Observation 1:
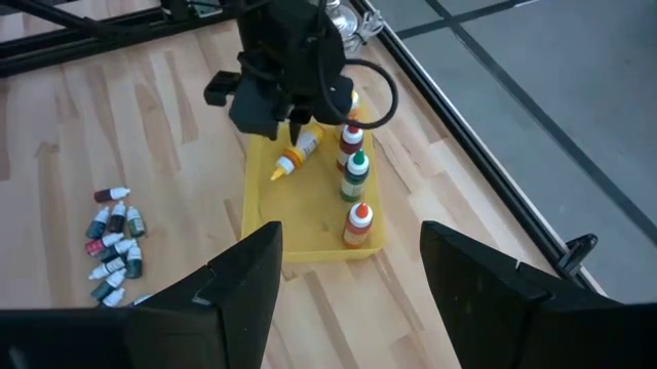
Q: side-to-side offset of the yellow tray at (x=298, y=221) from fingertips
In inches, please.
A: 2.1 inches to the left.
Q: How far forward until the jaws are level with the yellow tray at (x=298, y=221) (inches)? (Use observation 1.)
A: 13.9 inches.
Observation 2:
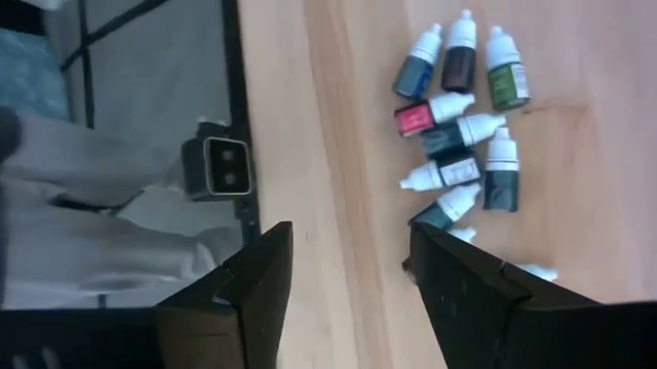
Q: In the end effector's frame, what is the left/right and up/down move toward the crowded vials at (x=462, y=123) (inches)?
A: 2.7 inches to the right, then 0.7 inches up.
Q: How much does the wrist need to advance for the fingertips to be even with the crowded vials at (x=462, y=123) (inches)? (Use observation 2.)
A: 3.9 inches.
